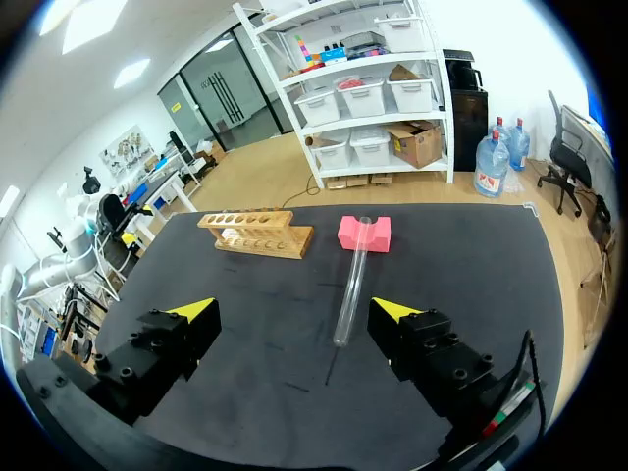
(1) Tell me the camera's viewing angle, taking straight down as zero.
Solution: 46°
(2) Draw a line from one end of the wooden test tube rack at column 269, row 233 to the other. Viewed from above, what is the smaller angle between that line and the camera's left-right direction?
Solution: 19°
